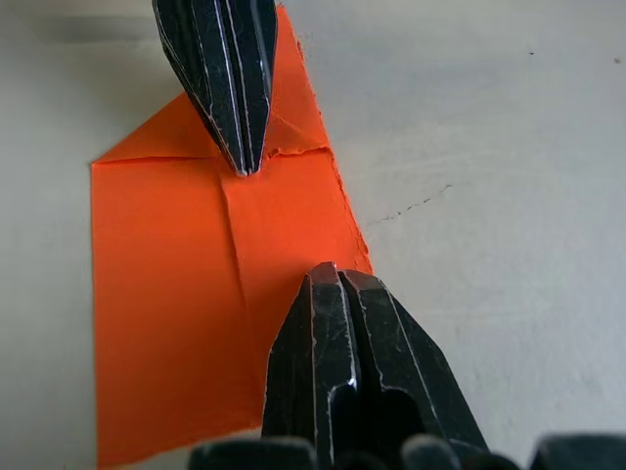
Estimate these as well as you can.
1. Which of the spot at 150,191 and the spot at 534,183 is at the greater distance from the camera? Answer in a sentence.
It would be the spot at 534,183.
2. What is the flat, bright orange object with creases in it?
A folded piece of paper
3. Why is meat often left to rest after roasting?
Resting lets the juices settle, so less is lost when the meat is cut.
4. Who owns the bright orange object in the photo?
I can't tell who owns it from the photo.
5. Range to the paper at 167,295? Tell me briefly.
Approximately 9.8cm.
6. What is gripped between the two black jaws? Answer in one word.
Nothing
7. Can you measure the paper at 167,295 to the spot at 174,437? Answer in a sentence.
It comes to 3.3cm.
